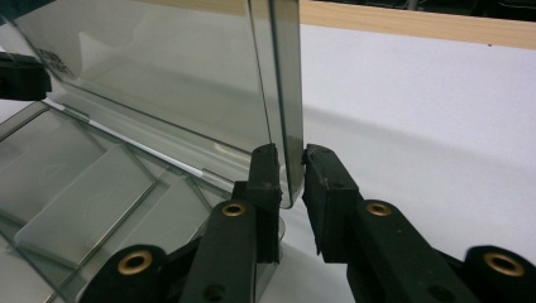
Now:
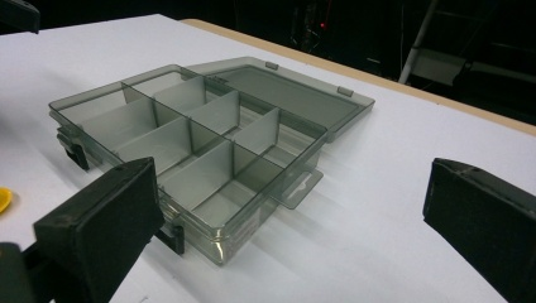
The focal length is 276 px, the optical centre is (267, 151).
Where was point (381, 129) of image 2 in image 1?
[396, 128]
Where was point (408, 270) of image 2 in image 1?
out of view
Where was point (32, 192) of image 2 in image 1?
out of view
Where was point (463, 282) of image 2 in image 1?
out of view
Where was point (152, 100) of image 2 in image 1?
out of view
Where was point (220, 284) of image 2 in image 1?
out of view
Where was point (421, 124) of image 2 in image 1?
[466, 98]
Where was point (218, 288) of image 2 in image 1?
out of view
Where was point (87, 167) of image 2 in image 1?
out of view
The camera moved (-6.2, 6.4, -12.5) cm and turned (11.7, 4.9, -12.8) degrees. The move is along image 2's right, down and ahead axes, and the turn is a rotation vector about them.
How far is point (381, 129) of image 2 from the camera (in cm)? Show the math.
Match in image 1: (396, 128)
Lens distortion: small
With the camera's turn undone = (396, 128) rotated by (-11.7, -4.9, 12.8) degrees = (366, 210)
Disparity in y = 210 - 129 = 81 px
Pixels from centre = 210 - 151 = 59 px
Depth = (focal length × move down - pixels from centre × move ahead) / disparity = (276 × 6.4 - 59 × (-12.5)) / 81 = (1766.4 - (-737.5)) / 81 = 2503.9 / 81 = 30.9 cm
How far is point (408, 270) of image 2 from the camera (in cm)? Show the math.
Match in image 1: out of view, so can't triangulate
Depth ≈ 17.7 cm
